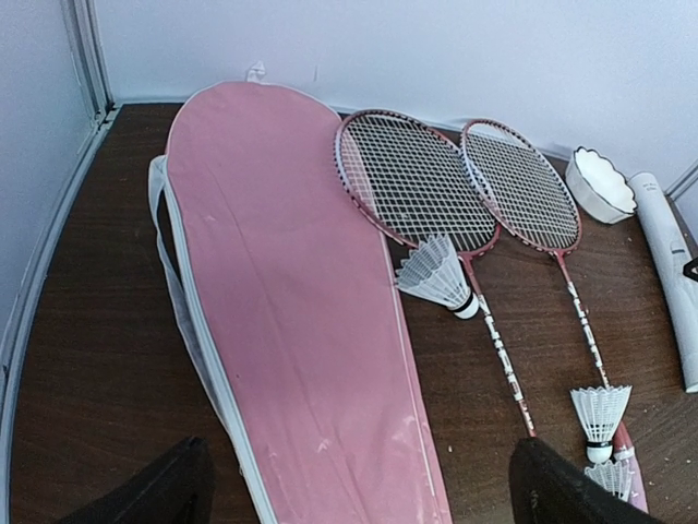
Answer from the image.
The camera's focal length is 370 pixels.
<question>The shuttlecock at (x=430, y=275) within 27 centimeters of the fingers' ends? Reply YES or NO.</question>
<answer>YES.</answer>
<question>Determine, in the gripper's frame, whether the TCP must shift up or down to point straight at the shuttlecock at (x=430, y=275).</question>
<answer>Down.</answer>
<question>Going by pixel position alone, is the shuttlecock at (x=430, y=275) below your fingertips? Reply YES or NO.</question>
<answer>NO.</answer>
